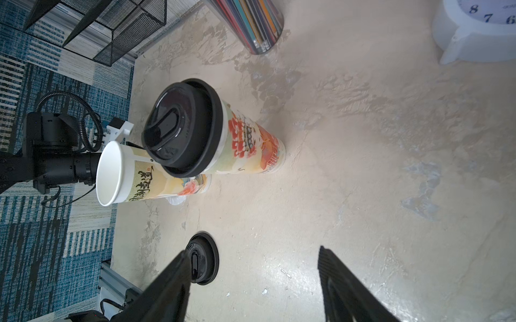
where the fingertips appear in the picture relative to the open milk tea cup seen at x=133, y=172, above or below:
below
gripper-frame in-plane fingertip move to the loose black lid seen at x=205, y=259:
3.8 inches left, 8.8 inches down
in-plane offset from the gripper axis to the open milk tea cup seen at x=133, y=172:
6.8 inches left, 1.6 inches down
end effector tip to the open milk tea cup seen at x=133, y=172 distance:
9.3 inches
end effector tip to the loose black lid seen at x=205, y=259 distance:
11.6 inches
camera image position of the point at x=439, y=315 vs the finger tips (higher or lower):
lower
